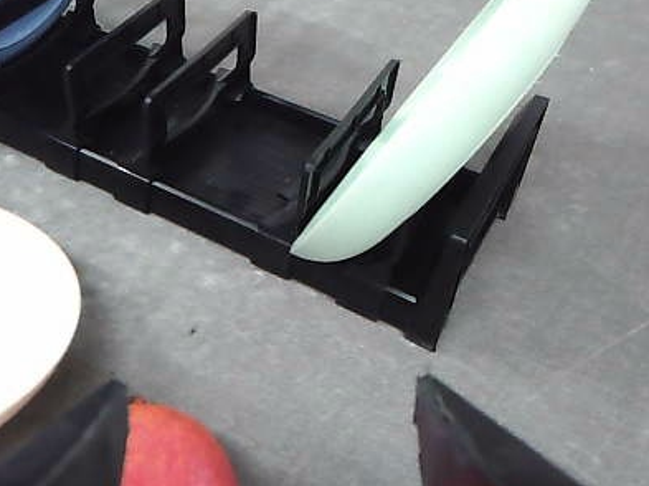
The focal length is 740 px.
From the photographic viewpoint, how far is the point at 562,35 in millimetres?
270

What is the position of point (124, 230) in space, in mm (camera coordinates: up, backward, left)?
(7, -406, 111)

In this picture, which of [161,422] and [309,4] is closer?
[161,422]

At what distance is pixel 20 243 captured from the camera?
0.370 meters

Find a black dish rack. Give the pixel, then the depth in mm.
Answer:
[225,144], 449 mm

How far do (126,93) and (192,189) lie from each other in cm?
7.7

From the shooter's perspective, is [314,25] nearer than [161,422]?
No

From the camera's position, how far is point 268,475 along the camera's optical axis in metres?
0.321

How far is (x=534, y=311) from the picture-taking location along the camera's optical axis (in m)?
0.392

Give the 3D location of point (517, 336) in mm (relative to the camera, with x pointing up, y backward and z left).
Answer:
(-46, -381, -96)

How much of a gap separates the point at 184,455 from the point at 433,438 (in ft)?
0.523

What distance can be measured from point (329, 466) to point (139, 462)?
0.346ft

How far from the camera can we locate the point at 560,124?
0.498 meters

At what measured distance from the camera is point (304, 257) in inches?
12.87

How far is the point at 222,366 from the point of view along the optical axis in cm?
35.4

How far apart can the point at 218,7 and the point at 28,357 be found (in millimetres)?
333

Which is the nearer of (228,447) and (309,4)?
(228,447)

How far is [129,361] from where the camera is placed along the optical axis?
353 millimetres
